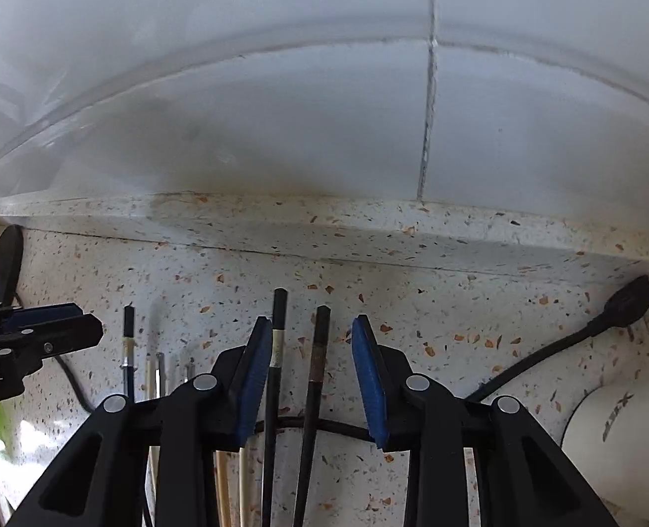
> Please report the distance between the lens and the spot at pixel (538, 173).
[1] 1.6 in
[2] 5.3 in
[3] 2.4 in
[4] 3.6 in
[4]
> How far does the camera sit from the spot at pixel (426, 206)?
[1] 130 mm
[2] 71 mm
[1]
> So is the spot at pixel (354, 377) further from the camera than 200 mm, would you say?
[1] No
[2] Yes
[1]
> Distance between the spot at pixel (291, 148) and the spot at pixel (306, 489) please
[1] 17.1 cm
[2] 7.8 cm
[1]
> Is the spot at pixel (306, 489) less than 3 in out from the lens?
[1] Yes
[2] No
[2]
